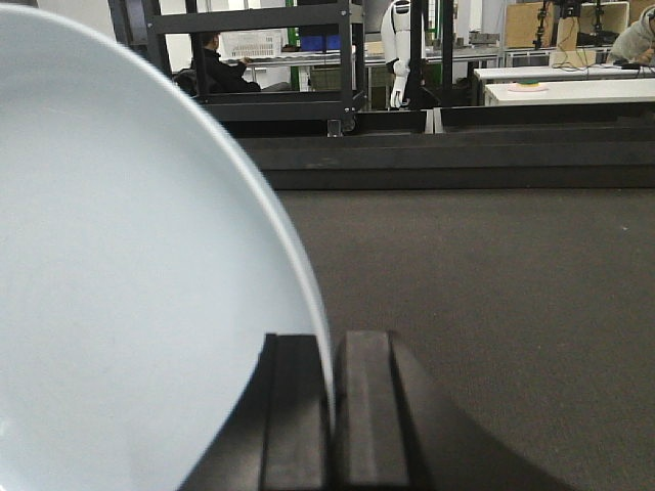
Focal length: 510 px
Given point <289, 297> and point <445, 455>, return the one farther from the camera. point <289, 297>
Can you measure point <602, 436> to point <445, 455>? ~395 mm
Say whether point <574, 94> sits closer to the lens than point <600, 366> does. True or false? false
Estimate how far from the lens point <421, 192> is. ~973 mm
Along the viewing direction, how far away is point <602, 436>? ~389 mm
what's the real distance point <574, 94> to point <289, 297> ~2302 mm
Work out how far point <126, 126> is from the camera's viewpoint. ~142 mm
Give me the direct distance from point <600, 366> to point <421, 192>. ~550 mm
